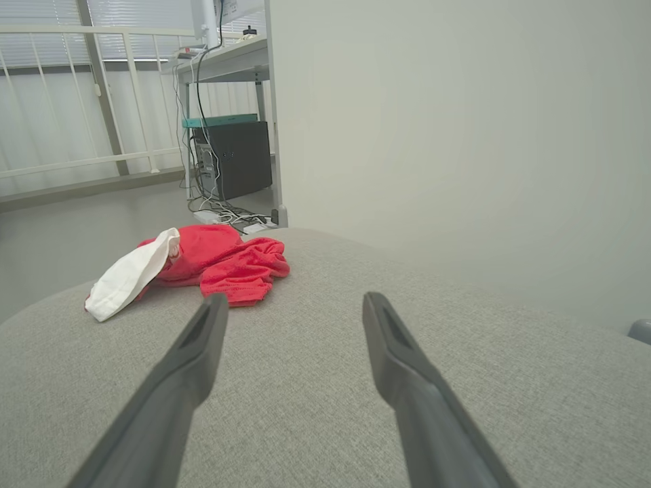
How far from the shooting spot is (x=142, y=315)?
1.076 feet

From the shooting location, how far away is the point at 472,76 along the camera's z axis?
66.0 centimetres

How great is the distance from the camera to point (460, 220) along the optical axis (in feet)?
2.452

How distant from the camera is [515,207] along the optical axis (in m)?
0.664

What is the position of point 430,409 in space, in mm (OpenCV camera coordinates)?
(21, 33, 67)

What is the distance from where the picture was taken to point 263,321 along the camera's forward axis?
308 millimetres

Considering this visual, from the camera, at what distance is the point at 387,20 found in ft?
2.454

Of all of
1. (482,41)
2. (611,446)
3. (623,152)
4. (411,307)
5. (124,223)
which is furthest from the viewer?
(124,223)

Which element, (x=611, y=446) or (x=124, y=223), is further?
(x=124, y=223)

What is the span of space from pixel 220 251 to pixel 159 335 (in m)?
0.121

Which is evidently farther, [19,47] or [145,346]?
[19,47]

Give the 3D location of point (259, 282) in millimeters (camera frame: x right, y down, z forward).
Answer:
(-69, 40, 342)

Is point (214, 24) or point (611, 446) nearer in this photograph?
point (611, 446)

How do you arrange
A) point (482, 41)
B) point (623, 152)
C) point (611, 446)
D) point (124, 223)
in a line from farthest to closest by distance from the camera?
1. point (124, 223)
2. point (482, 41)
3. point (623, 152)
4. point (611, 446)

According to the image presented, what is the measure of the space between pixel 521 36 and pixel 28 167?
3042 mm

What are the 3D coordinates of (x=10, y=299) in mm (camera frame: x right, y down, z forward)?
(-1312, 227, 1227)

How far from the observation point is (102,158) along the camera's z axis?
2563 mm

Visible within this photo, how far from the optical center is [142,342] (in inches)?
11.21

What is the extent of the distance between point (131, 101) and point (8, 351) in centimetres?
289.9

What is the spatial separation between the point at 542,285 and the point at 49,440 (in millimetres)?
757

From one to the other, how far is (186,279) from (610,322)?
68.8 centimetres

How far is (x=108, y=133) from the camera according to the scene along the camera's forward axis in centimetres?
256.7

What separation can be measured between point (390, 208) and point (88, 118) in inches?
105.48
